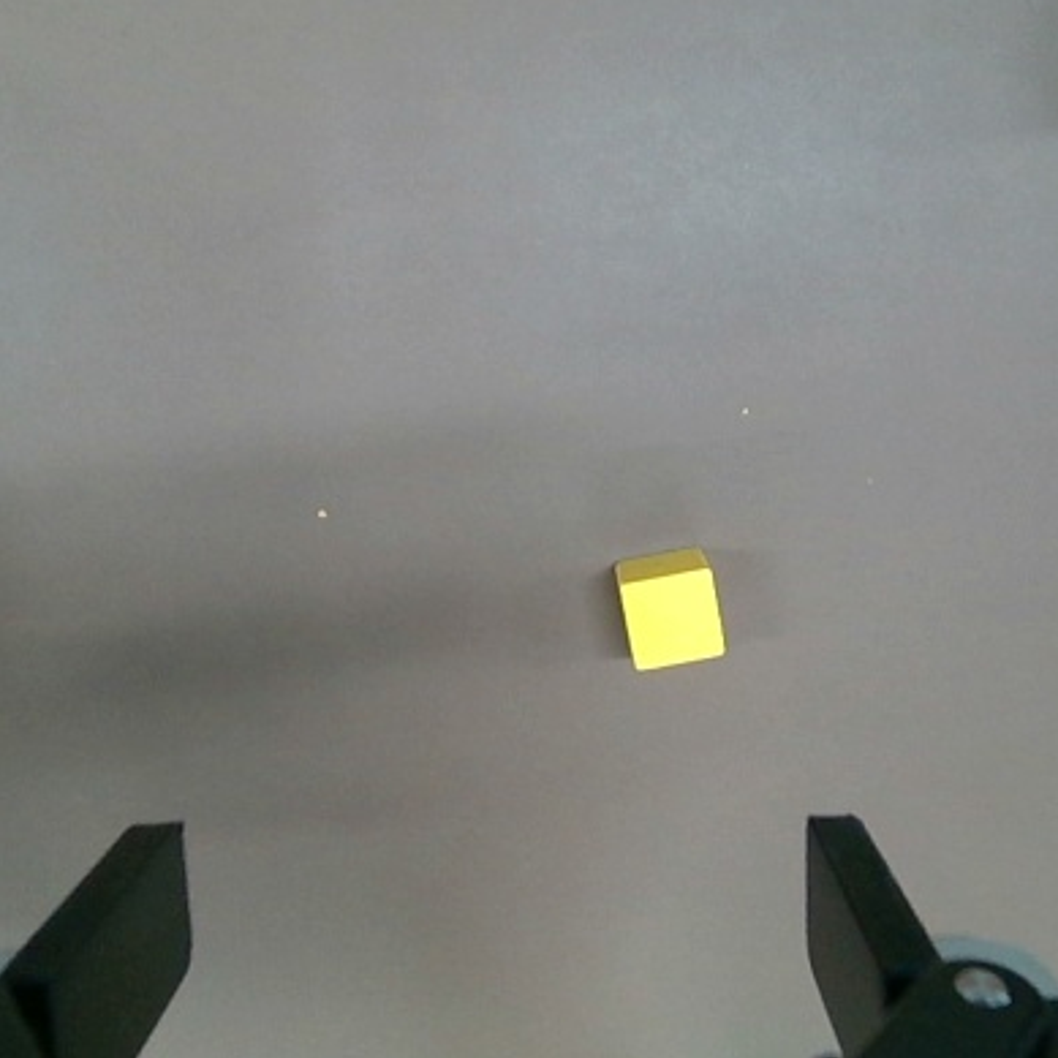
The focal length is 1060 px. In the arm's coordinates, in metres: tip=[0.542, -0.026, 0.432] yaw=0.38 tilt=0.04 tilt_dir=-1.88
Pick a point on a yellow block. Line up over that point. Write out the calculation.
Yellow block: pixel (664, 588)
Where the gripper would land: (558, 449)
Offset right in the image ~ 0.056 m
Offset up in the image ~ -0.069 m
Image right, in the arm's axes = (cos(yaw), sin(yaw)) = (cos(0.38), sin(0.38)) = (0.929, 0.371)
Image up, in the arm's axes = (-sin(yaw), cos(yaw)) = (-0.371, 0.929)
Move = offset right * image right + offset up * image up = 0.056 * (0.929, 0.371) + (-0.069) * (-0.371, 0.929) = (0.078, -0.043) m
Target = tip + move = (0.542, -0.026) + (0.078, -0.043) = (0.620, -0.069) m
Distance to move = sqrt(0.078**2 + (-0.043)**2) = 0.089 m
Lined up before moving (within 0.02 m)? 0.089 >= 0.02, so no
